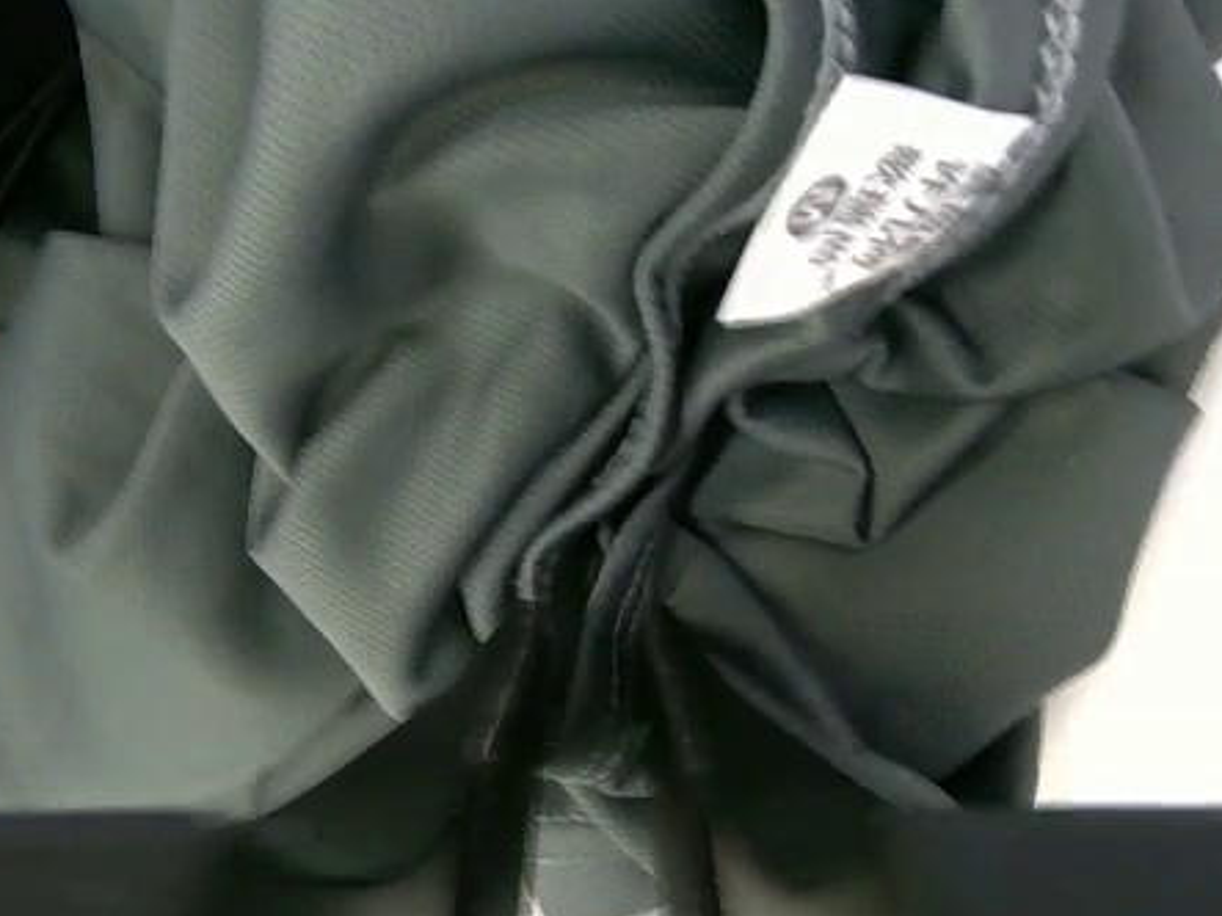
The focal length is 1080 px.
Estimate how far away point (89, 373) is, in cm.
18.4
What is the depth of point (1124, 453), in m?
0.148
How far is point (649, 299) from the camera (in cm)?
12.6
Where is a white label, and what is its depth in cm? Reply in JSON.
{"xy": [897, 161], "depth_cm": 11.2}
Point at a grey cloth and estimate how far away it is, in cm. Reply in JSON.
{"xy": [456, 89], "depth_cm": 11.7}
